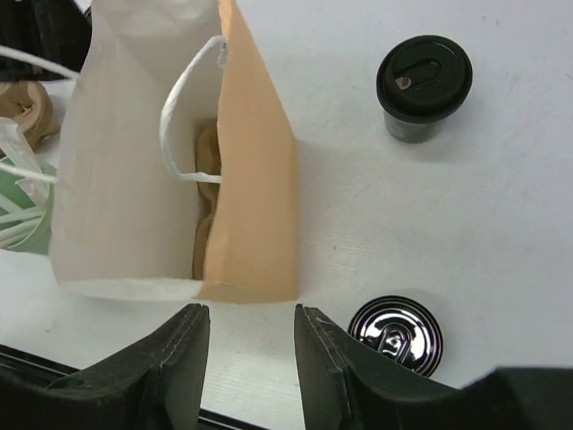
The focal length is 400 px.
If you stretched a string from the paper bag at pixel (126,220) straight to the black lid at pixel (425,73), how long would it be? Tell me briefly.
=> Best guess: 31 centimetres.
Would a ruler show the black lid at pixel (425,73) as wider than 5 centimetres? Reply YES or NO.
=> YES
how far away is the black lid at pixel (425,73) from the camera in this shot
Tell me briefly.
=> 38 centimetres.
